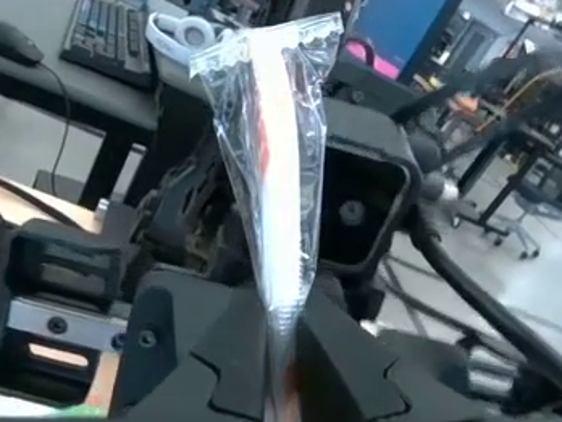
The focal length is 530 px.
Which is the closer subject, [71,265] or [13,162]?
[71,265]

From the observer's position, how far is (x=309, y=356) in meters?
0.08

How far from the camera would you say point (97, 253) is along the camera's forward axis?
6.40 inches

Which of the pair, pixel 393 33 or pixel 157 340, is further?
pixel 393 33

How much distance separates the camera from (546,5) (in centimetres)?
497.9

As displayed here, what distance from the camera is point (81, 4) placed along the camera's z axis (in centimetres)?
109.5

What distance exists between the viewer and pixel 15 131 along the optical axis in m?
2.42

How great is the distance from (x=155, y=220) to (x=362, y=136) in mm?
319

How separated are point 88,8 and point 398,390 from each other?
46.79 inches

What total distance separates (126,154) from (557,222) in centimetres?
517.6

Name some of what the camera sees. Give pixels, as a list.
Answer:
- clear wrapper (268,107)

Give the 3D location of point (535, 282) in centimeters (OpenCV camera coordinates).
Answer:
(209.6, 59.4, 456.0)

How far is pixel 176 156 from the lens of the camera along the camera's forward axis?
2.920ft

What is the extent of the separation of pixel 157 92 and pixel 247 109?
2.700 feet

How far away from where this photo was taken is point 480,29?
515.6 cm

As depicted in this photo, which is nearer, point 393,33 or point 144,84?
point 393,33

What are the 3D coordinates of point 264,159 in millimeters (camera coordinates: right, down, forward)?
(-4, -11, 111)

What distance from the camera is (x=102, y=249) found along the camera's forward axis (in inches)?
6.40
